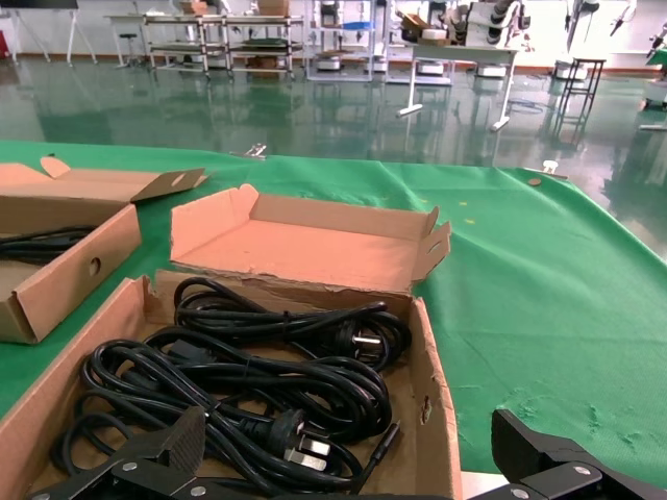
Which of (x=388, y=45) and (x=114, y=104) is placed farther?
(x=388, y=45)

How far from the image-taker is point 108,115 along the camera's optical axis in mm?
3510

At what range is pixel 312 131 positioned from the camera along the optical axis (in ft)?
10.294

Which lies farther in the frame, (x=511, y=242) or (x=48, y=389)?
(x=511, y=242)

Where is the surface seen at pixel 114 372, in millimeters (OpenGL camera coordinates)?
(-157, -86, -288)

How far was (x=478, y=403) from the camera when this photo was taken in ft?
0.978

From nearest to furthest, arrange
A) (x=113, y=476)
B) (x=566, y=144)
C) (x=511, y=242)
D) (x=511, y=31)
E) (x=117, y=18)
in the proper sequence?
(x=113, y=476), (x=511, y=242), (x=511, y=31), (x=566, y=144), (x=117, y=18)

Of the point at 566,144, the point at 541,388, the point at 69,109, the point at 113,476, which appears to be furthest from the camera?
the point at 69,109

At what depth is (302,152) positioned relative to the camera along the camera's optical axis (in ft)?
9.110

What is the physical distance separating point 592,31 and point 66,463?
197.92 inches

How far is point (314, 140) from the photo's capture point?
2.978 m

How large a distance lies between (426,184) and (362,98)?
3.558 meters

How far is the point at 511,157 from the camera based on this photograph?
270.4cm

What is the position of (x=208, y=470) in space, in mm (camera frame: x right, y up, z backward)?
(-79, -136, -252)

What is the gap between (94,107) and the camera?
3.660 m

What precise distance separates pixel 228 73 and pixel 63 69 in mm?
2105

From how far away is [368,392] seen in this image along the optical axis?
0.900 ft

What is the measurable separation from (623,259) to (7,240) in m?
0.684

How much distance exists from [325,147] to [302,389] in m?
2.702

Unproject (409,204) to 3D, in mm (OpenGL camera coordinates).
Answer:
(102, 66, -571)

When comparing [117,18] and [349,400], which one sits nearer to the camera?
[349,400]

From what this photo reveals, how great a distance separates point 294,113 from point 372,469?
3.597 meters

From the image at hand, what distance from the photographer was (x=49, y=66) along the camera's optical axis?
509.0 centimetres
